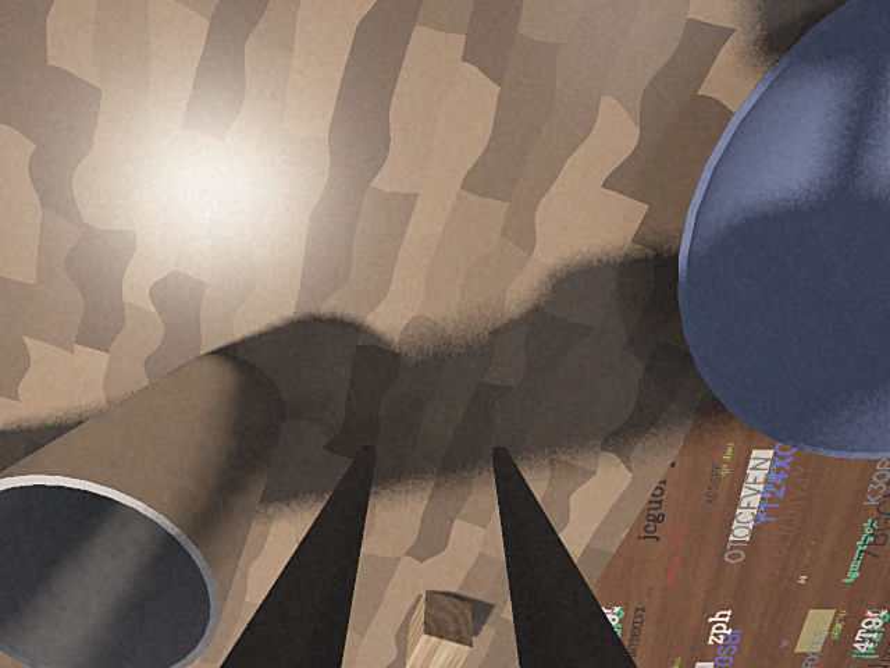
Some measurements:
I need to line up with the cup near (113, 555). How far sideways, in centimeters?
12.5 left

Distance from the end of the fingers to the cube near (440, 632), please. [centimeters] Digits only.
16.5

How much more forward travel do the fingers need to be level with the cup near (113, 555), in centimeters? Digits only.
2.2

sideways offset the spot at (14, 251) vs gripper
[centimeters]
18.3 left

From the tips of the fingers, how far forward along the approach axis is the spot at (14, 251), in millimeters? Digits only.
87

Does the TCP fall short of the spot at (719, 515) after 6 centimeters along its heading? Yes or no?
yes

